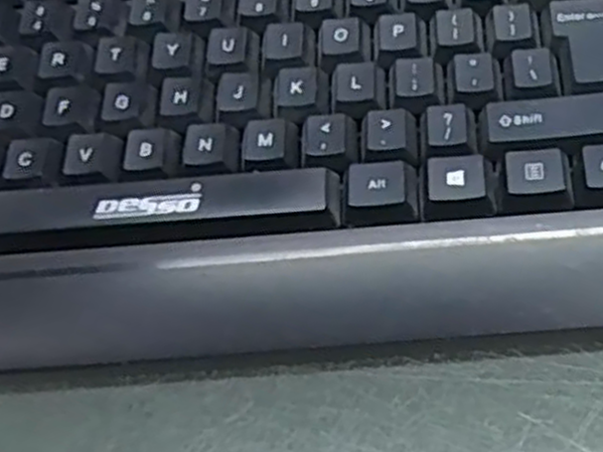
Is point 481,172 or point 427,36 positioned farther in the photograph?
point 427,36

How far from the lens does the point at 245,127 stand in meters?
0.264

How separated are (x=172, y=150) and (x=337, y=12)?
0.072 metres

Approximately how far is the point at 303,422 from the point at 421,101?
0.352 feet

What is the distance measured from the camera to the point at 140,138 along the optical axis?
0.271m

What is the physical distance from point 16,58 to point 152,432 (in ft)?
0.457

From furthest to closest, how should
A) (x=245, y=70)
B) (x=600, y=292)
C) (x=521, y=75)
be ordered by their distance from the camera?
(x=245, y=70) → (x=521, y=75) → (x=600, y=292)

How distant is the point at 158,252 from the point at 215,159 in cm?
3.4

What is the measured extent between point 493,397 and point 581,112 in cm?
9.3

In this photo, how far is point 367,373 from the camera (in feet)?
0.800

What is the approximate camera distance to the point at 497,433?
0.220m

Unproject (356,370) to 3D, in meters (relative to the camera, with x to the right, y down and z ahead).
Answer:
(0.018, 0.045, 0.245)

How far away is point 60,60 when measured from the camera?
0.296 metres

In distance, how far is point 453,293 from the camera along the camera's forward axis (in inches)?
9.16

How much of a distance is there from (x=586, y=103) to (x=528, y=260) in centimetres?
5.4

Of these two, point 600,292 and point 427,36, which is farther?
point 427,36

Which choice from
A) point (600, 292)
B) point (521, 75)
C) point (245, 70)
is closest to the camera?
point (600, 292)

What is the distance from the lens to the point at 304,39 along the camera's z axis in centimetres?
27.5

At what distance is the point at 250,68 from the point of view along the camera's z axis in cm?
27.6

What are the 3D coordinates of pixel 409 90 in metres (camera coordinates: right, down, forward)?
(0.036, -0.044, 0.254)

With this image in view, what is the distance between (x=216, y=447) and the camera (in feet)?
0.796

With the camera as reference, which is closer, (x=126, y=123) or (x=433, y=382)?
(x=433, y=382)

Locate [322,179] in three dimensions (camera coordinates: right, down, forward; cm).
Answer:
(0.8, -1.4, 24.9)
